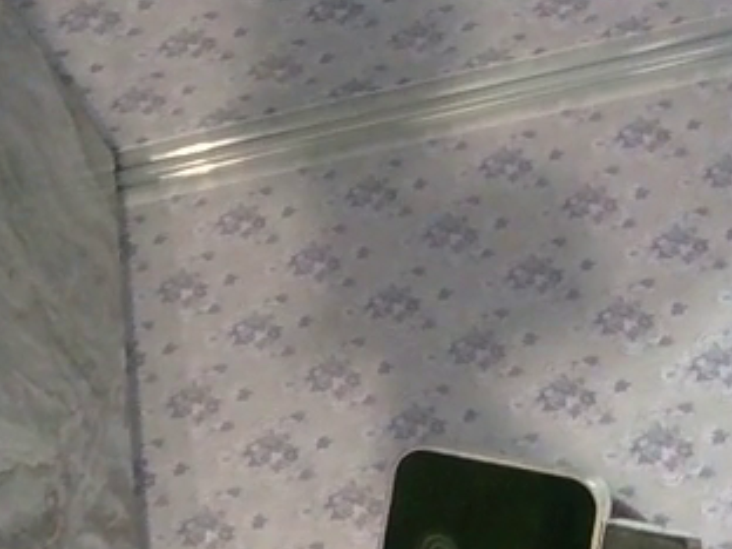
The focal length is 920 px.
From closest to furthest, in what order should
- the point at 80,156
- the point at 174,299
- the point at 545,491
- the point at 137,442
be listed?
the point at 545,491 → the point at 80,156 → the point at 137,442 → the point at 174,299

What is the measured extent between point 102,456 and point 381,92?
440 millimetres

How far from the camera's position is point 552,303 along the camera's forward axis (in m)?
0.823

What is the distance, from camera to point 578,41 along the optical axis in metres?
0.879

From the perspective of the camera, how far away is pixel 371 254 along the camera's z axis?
0.862 m

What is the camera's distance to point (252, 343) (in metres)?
0.838

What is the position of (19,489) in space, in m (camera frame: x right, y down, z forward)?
(-0.200, 0.124, 0.516)

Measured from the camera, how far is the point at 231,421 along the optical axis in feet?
2.655

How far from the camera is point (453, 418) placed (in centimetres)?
78.8

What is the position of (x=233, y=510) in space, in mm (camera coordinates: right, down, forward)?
(-114, 202, 774)

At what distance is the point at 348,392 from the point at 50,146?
0.323 metres

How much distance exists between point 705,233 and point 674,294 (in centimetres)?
6.5

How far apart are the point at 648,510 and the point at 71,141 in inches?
21.61

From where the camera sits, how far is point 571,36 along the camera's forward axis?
2.853 feet

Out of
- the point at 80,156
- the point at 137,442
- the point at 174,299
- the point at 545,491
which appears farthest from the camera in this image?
the point at 174,299

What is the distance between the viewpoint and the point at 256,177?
2.986 ft

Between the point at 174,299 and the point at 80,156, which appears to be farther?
the point at 174,299

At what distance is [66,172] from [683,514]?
55.6 centimetres

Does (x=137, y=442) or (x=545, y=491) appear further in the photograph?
(x=137, y=442)

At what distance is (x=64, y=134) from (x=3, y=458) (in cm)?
30.4

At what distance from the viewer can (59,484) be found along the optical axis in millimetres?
568

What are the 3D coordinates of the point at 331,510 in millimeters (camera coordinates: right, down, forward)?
(-29, 199, 766)

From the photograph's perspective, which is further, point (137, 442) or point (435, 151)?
point (435, 151)
